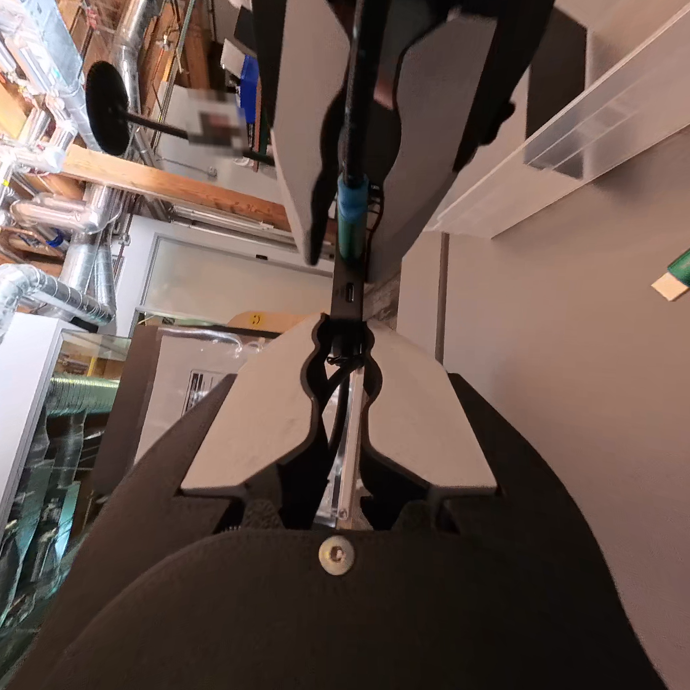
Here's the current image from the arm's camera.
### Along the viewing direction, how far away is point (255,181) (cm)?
Roughly 482.2 cm.

